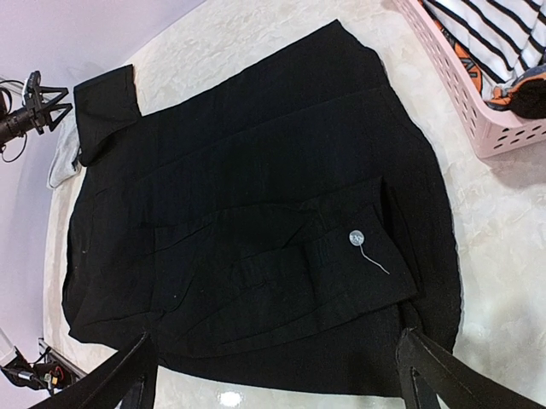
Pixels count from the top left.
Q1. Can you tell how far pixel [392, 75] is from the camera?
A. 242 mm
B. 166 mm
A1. A

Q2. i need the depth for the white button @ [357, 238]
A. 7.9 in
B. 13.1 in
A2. A

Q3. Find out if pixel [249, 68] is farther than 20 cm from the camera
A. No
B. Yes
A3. B

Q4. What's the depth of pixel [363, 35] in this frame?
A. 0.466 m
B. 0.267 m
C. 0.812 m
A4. B

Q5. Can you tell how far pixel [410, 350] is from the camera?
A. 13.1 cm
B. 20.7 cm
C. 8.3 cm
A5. C

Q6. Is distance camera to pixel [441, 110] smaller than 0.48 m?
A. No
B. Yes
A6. B

